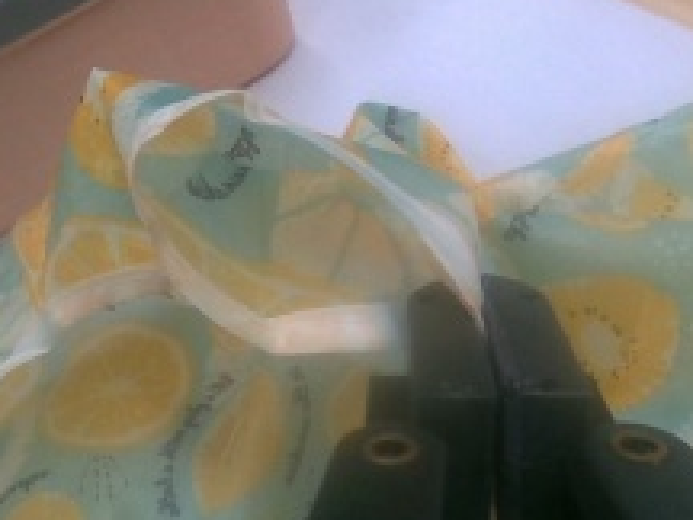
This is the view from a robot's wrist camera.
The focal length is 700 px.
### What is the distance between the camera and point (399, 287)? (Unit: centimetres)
11.6 cm.

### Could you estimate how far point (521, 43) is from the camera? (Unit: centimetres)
31.7 cm.

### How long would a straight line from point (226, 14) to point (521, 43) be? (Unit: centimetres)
13.1 cm.

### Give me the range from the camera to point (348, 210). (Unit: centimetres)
12.3 cm.

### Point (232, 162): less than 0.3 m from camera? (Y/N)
Y.

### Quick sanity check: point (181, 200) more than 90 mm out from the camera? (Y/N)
Y.

